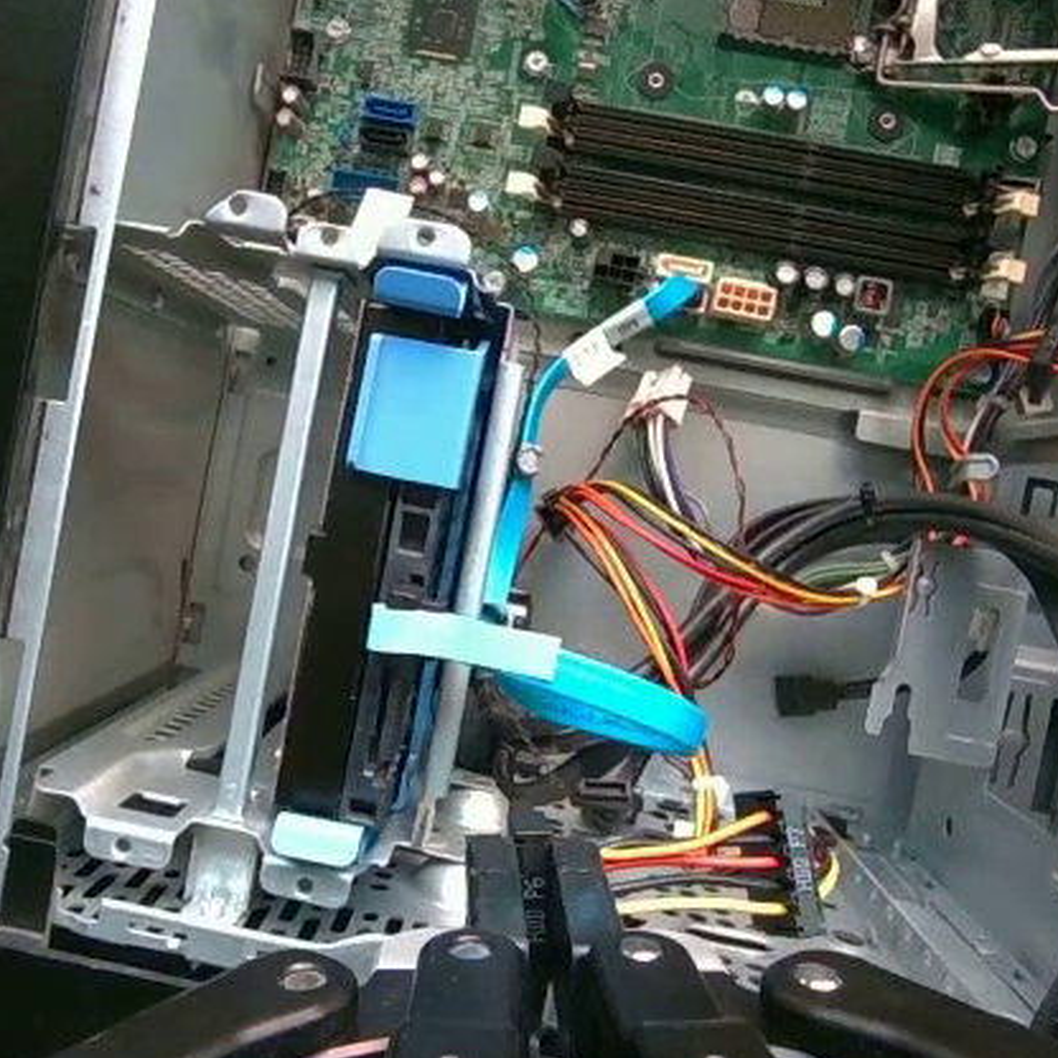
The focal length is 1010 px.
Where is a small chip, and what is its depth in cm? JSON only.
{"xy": [443, 11], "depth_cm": 32.4}
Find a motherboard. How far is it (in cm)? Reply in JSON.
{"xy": [609, 72], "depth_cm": 32.2}
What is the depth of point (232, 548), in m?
0.345
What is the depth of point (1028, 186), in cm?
30.5
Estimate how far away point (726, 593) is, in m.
0.280
